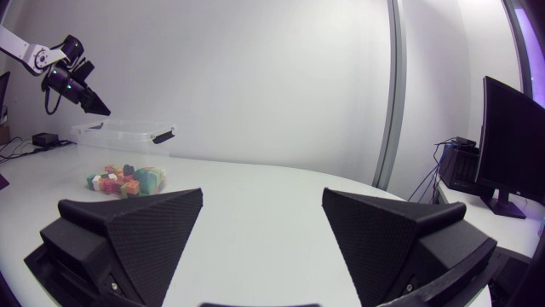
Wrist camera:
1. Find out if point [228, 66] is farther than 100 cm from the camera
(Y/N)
N.
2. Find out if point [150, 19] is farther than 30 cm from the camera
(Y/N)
Y.
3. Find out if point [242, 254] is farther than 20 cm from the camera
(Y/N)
Y.
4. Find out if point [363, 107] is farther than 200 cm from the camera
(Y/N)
N.
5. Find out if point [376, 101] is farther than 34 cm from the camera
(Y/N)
Y.
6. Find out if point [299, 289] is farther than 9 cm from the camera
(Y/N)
Y.
